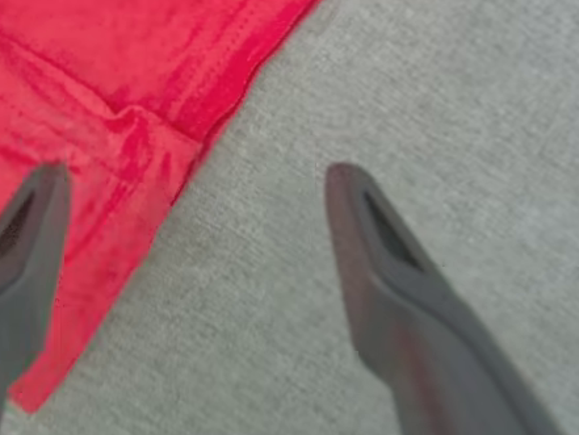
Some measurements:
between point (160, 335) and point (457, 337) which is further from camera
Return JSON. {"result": "point (160, 335)"}
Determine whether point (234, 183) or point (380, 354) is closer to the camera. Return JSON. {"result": "point (380, 354)"}
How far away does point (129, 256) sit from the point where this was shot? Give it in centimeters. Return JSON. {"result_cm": 17.6}
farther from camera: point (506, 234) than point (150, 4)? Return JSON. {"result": true}
